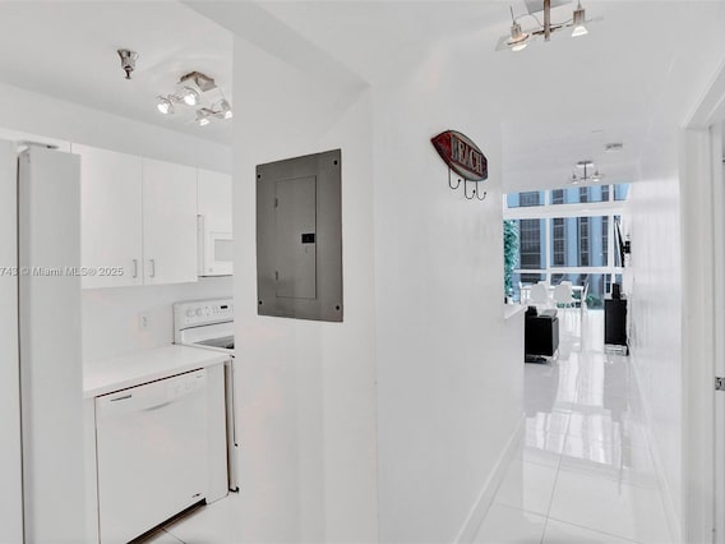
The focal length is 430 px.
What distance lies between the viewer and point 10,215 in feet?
4.03

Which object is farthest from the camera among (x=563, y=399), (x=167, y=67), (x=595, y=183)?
(x=595, y=183)

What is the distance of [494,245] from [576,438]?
5.73 ft

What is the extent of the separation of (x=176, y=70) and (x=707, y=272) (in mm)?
2708

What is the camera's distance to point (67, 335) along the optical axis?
4.66 ft

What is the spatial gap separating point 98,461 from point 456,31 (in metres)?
2.59

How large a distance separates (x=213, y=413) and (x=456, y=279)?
174 cm

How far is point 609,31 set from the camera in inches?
77.8

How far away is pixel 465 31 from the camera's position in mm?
1847

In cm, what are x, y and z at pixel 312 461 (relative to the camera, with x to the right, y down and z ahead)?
(-18, 68, 155)

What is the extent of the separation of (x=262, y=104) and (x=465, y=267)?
4.11 feet

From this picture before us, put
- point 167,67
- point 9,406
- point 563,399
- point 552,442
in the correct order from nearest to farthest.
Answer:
1. point 9,406
2. point 167,67
3. point 552,442
4. point 563,399

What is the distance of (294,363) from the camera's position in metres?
1.59

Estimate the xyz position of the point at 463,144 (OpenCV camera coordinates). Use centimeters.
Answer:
(50, -62, 211)

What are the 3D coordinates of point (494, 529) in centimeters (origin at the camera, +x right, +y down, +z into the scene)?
(70, 137, 228)

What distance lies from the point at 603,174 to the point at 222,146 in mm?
4712

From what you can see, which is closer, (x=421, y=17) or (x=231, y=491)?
(x=421, y=17)

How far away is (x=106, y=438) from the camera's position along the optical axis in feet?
7.09

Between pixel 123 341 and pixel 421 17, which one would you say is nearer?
pixel 421 17

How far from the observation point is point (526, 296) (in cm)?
1013

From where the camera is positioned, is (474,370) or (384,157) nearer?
(384,157)

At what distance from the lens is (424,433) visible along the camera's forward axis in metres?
1.70

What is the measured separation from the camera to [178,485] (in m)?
2.48
